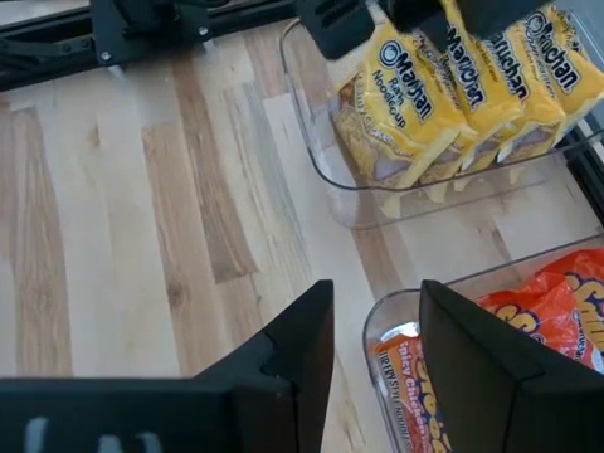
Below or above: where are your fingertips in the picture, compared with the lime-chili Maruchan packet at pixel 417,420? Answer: Above
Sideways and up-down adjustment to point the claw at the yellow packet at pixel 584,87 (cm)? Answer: 18 to the right, 5 up
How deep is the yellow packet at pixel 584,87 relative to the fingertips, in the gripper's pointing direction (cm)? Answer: 25
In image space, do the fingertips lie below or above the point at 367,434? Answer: Above
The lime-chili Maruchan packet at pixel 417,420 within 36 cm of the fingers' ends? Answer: Yes
